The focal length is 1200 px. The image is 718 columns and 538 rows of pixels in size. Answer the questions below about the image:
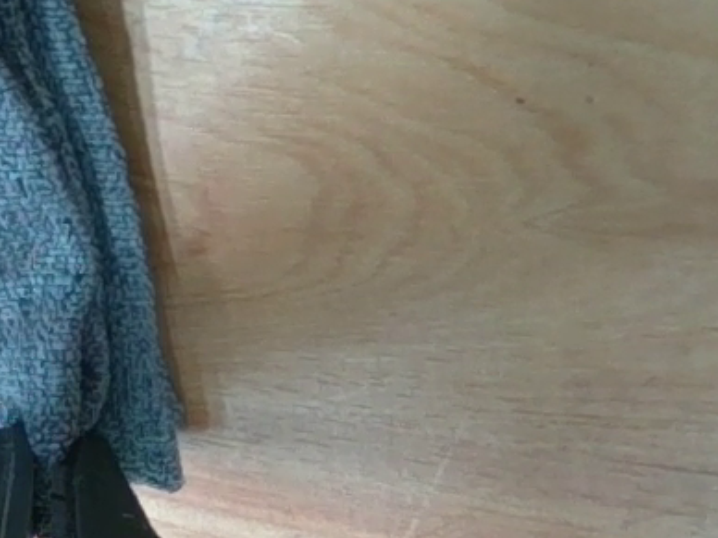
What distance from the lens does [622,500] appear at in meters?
0.14

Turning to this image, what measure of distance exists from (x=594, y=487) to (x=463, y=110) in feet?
0.15

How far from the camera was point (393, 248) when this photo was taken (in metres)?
0.13

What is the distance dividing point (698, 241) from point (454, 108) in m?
0.03

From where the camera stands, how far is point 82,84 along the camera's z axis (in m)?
0.12

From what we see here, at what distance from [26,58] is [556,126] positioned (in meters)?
0.05

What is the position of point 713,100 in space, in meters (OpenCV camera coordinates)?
(0.028, -0.014, 0.111)

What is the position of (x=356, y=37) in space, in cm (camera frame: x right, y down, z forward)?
(-0.1, -2.1, 11.5)

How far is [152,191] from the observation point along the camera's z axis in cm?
13.2

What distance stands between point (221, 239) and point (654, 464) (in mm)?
51

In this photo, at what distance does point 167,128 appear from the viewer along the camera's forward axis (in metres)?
0.13

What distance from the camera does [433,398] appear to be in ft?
0.45

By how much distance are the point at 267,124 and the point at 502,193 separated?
0.077 ft

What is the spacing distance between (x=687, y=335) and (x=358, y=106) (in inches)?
1.50

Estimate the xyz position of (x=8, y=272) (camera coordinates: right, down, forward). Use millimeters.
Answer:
(-40, 0, 133)

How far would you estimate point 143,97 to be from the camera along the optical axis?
0.410 feet

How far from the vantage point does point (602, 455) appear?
136 millimetres

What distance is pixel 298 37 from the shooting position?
0.12m
